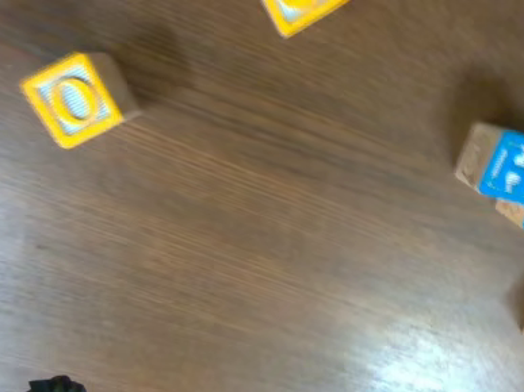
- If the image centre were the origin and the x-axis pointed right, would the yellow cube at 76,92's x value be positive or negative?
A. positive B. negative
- B
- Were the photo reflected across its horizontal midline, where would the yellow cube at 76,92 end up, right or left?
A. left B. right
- A
